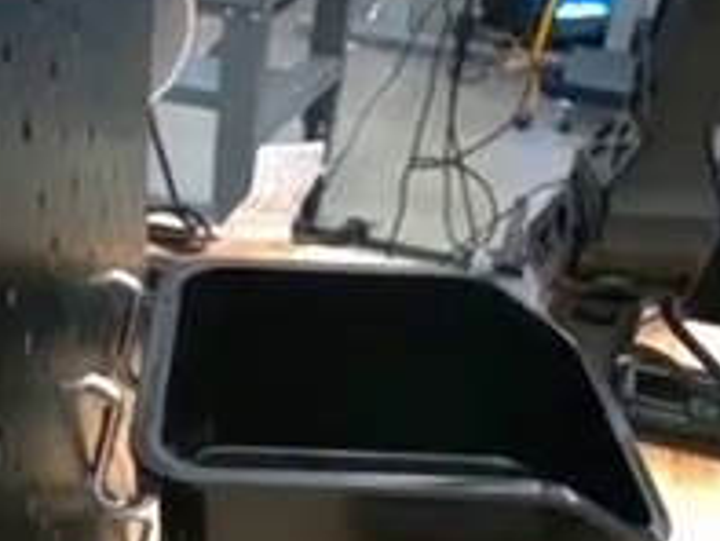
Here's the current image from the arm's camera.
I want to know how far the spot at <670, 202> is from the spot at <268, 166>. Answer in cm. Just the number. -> 37.1
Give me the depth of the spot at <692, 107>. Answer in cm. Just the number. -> 62.2
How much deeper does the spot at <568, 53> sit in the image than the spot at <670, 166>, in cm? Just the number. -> 321.1
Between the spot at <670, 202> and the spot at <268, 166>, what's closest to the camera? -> spot at <670, 202>
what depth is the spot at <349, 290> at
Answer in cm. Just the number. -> 34.4
